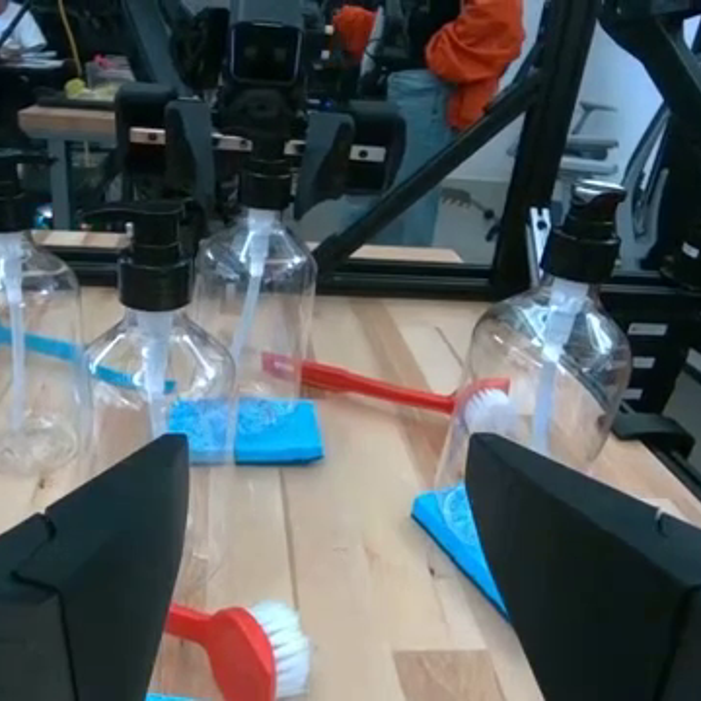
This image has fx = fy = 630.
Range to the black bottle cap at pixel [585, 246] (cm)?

26.5 cm

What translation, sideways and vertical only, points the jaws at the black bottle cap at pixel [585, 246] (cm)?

Right: 12.0 cm, then up: 0.9 cm

